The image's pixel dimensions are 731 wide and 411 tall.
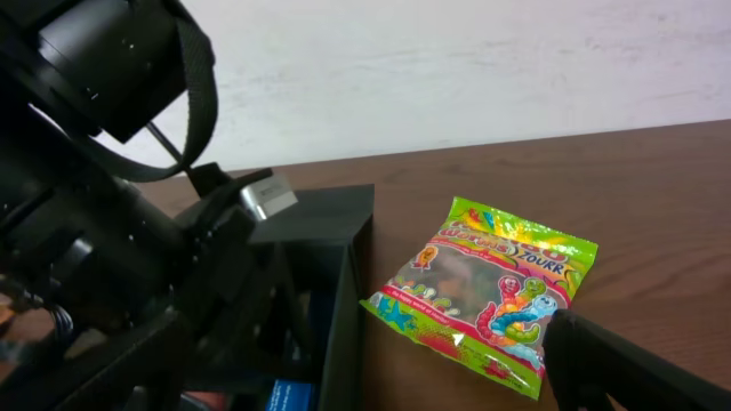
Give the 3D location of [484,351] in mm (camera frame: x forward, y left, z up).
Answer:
(253, -84, -101)

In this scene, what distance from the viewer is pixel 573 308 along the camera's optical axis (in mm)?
296

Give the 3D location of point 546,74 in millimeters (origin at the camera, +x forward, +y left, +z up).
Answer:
(542, -271, 190)

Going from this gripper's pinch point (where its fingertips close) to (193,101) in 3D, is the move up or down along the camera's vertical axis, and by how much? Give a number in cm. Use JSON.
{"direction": "up", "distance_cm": 7.9}

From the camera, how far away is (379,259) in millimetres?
381

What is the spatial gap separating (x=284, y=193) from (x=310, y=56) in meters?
0.37

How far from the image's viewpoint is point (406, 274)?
0.32m

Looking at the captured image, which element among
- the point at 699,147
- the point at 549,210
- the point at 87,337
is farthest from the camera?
the point at 699,147

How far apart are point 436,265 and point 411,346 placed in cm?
7.3

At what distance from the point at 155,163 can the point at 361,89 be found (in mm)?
382

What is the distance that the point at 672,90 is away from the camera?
1.782 feet

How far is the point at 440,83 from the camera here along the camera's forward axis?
556 millimetres

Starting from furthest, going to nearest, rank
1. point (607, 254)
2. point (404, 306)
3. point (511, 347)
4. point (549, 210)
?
1. point (549, 210)
2. point (607, 254)
3. point (404, 306)
4. point (511, 347)

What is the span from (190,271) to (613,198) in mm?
448

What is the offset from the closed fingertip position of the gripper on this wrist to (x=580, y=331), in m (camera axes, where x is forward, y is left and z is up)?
(-0.013, -0.049, 0.006)

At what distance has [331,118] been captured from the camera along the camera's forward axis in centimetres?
59.0

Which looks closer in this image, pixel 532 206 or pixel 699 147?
pixel 532 206

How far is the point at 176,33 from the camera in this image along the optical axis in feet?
0.50

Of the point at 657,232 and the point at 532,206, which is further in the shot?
the point at 532,206

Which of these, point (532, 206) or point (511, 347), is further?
point (532, 206)

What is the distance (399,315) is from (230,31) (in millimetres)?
471

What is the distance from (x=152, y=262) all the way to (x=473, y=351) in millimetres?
209

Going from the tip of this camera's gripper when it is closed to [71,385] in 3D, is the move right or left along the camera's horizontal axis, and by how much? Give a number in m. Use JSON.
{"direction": "left", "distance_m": 0.046}

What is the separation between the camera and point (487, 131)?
0.59 m

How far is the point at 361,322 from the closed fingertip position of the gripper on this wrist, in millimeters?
215

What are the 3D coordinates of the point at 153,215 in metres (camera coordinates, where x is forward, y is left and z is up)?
(0.164, 0.093, -0.005)

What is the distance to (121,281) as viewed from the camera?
0.15 meters
